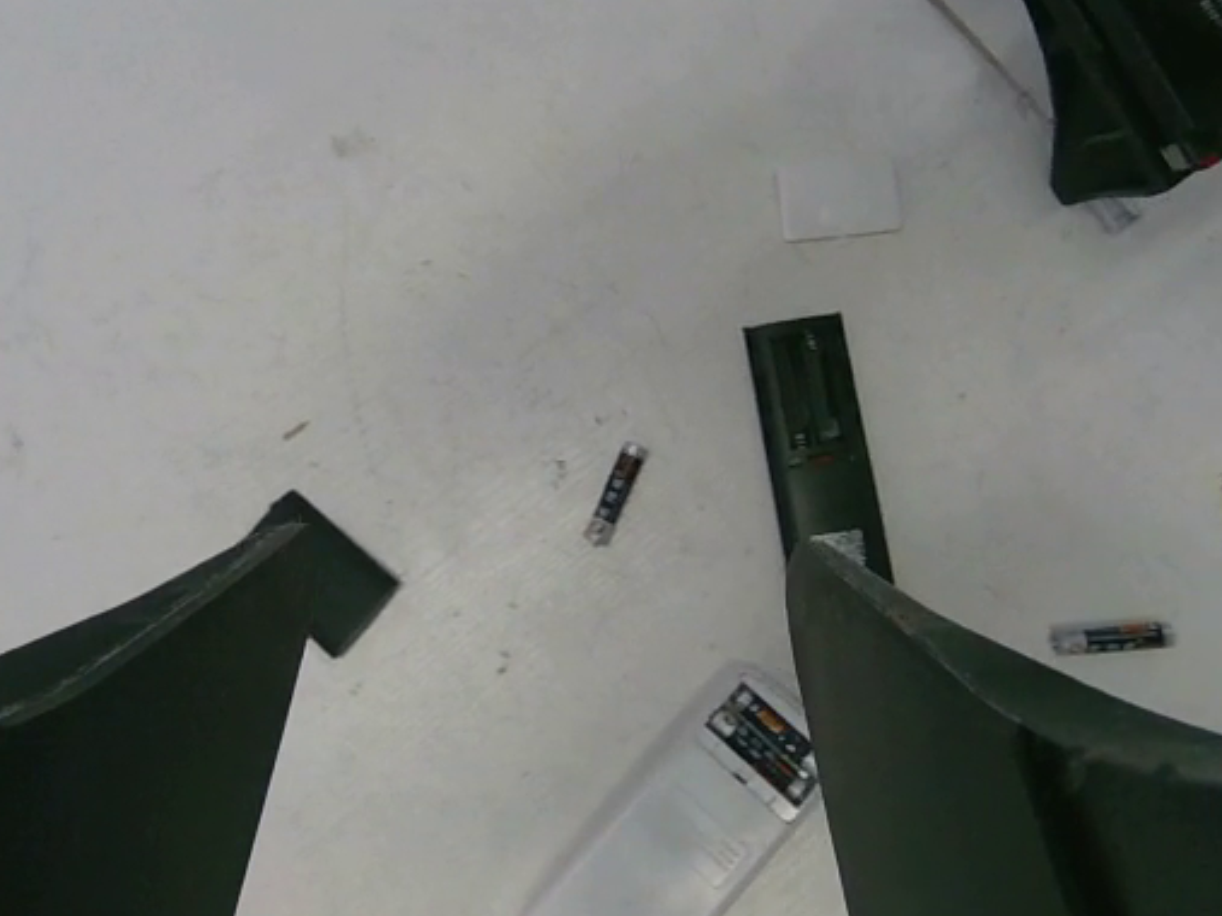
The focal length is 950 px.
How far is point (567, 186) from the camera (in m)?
0.41
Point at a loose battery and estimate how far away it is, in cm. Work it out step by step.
Pixel: (613, 490)
Opposite edges: (594, 542), (636, 445)
Size in pixels = √((636 - 594)² + (542 - 445)²) = 106 px
Physical size ≈ 4.2 cm
Distance = focal length × physical size / size in pixels = 950 × 4.2 / 106 = 37.6 cm
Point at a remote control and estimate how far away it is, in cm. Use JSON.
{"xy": [806, 439], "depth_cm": 37.0}
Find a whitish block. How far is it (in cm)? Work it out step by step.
Pixel: (656, 883)
Opposite edges: (620, 788), (741, 891)
Size in pixels = √((741 - 620)² + (891 - 788)²) = 159 px
Physical size ≈ 5.9 cm
Distance = focal length × physical size / size in pixels = 950 × 5.9 / 159 = 35.3 cm
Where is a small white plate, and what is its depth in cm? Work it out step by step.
Pixel: (837, 203)
Opposite edges: (779, 203), (899, 187)
Size in pixels = √((899 - 779)² + (203 - 187)²) = 121 px
Physical size ≈ 5.0 cm
Distance = focal length × physical size / size in pixels = 950 × 5.0 / 121 = 39.3 cm
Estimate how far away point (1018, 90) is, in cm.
39.8
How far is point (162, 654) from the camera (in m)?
0.10
